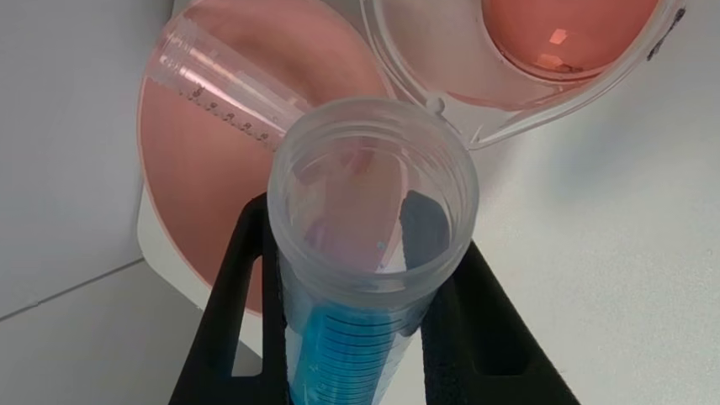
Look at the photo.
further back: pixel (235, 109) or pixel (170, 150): Pixel (170, 150).
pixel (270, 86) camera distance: 24.8 cm.
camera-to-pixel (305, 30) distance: 25.1 cm.
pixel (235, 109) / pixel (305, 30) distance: 4.9 cm.
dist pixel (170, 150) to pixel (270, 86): 7.2 cm.
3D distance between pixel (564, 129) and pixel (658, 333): 10.1 cm.
